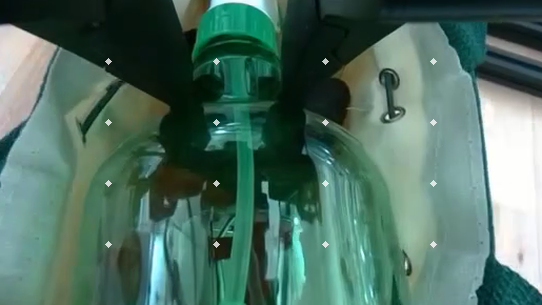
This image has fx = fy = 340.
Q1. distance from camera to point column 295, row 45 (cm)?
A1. 7.8 centimetres.

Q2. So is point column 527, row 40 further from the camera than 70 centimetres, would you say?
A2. No.

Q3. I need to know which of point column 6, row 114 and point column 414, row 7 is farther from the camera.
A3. Point column 6, row 114.

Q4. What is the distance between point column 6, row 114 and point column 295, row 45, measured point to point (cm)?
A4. 23.2 centimetres.

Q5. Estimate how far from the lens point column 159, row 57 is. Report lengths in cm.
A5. 8.0 centimetres.

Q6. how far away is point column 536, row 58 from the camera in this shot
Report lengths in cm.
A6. 28.4 centimetres.

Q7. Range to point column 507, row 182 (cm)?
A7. 25.4 centimetres.

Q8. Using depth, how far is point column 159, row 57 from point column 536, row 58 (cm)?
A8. 32.7 centimetres.

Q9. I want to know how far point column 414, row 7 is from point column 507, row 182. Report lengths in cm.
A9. 27.6 centimetres.

